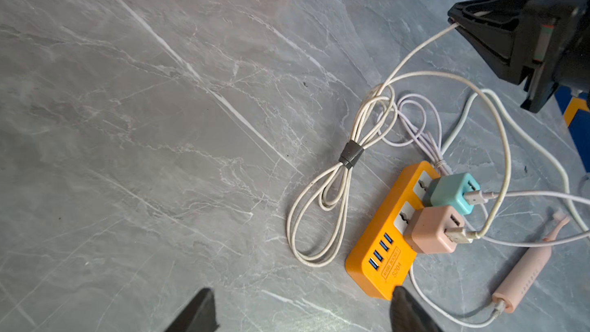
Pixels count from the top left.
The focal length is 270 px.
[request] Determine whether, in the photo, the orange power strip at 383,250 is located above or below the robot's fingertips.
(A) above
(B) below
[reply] A
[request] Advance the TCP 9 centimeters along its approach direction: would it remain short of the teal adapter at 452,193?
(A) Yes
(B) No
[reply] A
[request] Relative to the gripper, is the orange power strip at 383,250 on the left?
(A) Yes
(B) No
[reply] B
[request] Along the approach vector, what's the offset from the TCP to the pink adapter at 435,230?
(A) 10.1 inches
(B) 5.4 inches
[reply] B
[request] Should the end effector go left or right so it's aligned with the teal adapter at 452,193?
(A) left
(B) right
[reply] B
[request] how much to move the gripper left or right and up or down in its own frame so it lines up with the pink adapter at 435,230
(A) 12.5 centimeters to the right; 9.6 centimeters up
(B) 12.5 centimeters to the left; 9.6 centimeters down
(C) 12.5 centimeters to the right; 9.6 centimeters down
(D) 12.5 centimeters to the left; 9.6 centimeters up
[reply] C
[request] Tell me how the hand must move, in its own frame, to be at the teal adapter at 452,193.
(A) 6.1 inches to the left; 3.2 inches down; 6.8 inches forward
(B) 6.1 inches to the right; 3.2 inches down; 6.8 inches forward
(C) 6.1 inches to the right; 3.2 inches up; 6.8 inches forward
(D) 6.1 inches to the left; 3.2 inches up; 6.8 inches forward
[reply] B
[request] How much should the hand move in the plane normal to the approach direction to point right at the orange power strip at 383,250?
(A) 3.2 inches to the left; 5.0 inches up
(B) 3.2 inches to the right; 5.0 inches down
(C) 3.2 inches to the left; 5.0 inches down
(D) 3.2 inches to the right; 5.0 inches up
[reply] B
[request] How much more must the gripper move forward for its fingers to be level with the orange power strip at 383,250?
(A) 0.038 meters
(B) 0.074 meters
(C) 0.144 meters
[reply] C
